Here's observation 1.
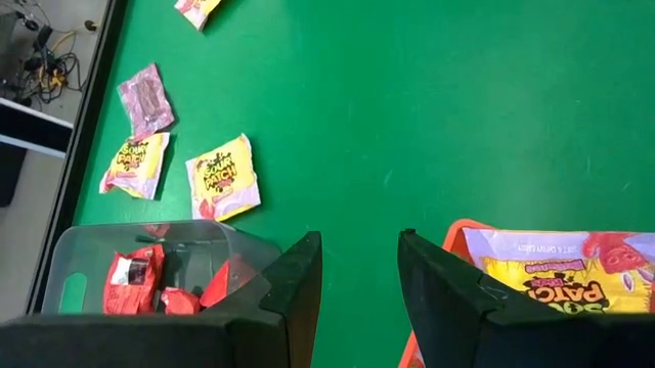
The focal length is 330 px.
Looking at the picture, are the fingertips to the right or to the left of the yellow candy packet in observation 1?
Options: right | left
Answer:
right
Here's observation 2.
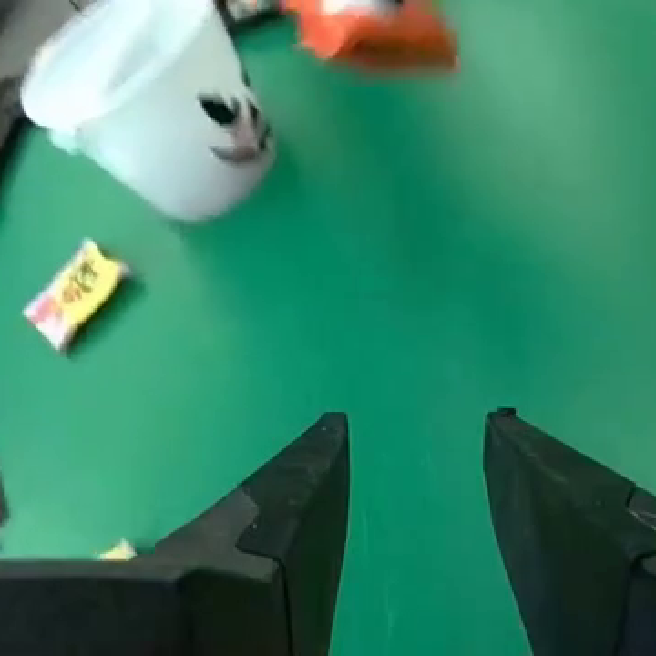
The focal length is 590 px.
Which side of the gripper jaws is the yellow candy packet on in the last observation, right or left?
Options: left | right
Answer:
left
